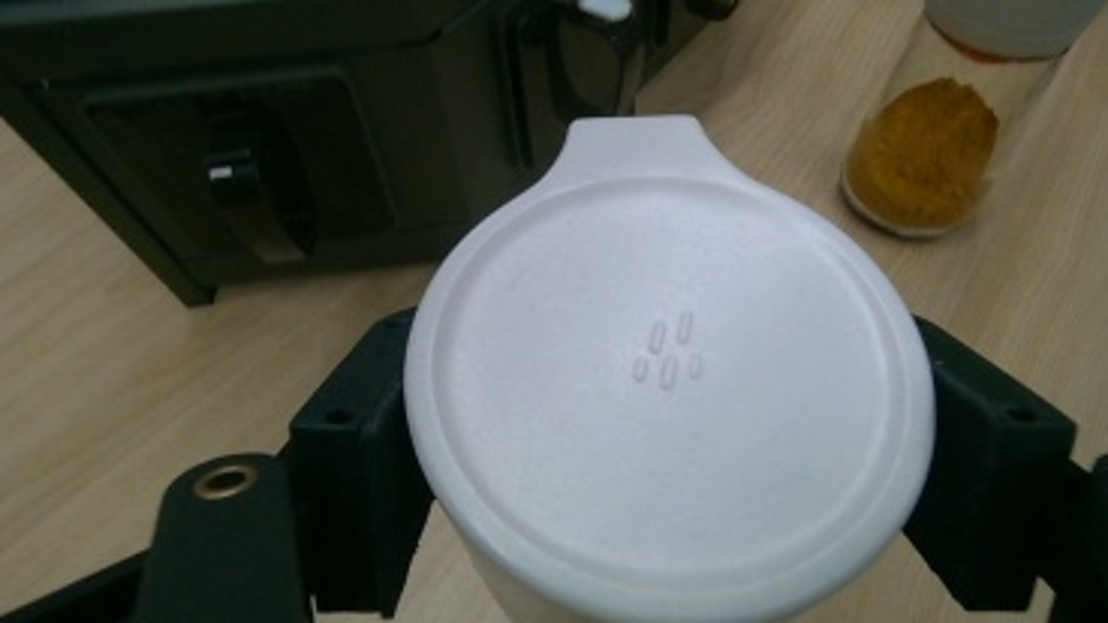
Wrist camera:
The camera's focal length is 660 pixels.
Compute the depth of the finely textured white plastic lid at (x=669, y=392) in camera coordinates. 7 cm
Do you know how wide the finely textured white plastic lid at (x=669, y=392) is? 6 cm
